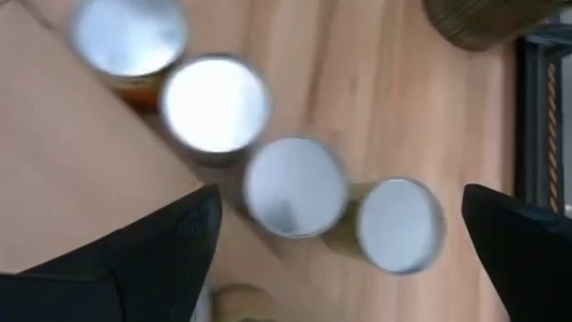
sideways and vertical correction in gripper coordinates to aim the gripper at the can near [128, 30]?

To center the can near [128, 30] on the tool axis, the gripper moves 13.5 cm to the left and 4.0 cm up.

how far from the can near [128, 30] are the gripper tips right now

Measured at the fingertips, my distance to the can near [128, 30] is 20.3 cm.

